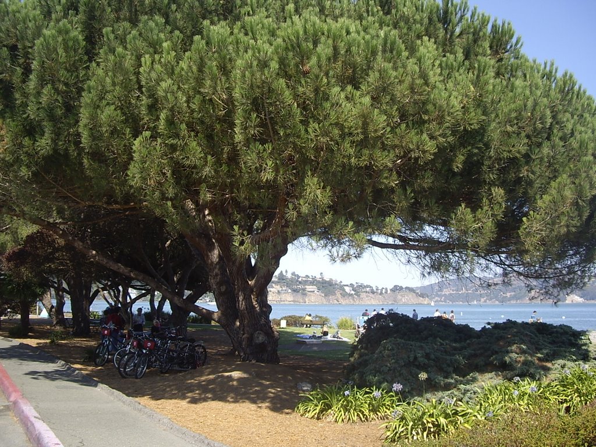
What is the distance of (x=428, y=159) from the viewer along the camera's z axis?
25.2 feet

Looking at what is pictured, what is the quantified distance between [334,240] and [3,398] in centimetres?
625

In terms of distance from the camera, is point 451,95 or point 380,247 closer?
point 451,95

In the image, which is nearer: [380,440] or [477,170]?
[380,440]

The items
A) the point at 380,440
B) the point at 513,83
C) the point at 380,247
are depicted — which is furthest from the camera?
the point at 380,247

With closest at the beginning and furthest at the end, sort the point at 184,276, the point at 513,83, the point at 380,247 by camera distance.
the point at 513,83
the point at 380,247
the point at 184,276

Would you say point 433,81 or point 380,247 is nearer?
point 433,81

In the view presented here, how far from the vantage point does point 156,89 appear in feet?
26.3

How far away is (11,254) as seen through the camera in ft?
62.1

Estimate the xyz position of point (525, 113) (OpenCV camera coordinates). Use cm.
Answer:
(342, -165, 832)

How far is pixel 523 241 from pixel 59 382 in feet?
28.9

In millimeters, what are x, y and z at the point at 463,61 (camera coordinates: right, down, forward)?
(2741, -2673, 9180)

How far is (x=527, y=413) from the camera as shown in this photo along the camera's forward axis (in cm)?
614

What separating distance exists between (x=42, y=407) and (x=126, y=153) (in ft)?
13.2

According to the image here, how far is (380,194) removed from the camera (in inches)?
331

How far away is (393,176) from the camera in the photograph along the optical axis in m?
7.87

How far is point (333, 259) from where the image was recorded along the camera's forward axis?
328 inches

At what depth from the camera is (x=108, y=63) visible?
8.66 meters

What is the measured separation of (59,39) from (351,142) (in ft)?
16.4

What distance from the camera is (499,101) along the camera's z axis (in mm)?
8266

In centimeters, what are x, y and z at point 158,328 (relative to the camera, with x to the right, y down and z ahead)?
(-384, 289, 1527)

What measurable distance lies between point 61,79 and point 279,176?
4009 millimetres

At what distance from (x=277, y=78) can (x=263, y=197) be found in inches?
71.1
